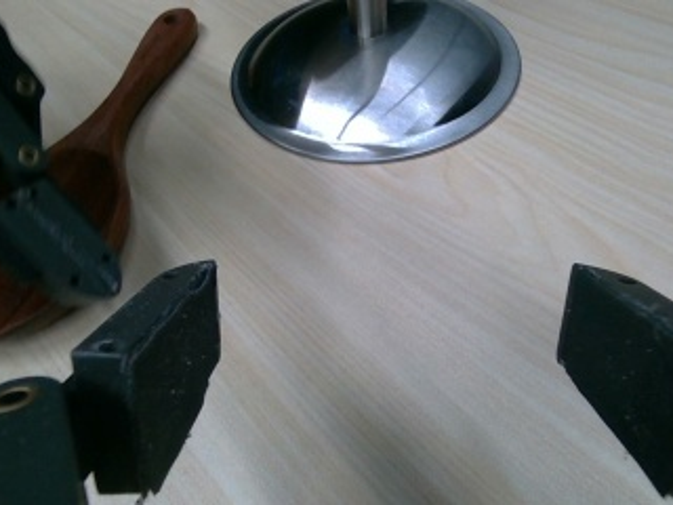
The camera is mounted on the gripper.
### The spot at pixel (266,47) is how far from the camera?
Approx. 245 millimeters.

### please estimate depth for the spot at pixel (392,289)
Approx. 163 millimeters.

### Give the depth of the spot at pixel (230,89) relative to the camera.
Approx. 238 millimeters.

### Say which is more distant from the camera: the spot at pixel (354,131) or the spot at pixel (577,485).
The spot at pixel (354,131).

### How much distance lies between the spot at pixel (392,289) and the spot at pixel (577,485), point to point?
Approx. 79 millimeters.

### Out of the spot at pixel (648,255) and the spot at pixel (514,125), which is closer in?
The spot at pixel (648,255).

### Next, the distance between the spot at pixel (266,47) and the spot at pixel (230,89).
Approx. 31 millimeters.

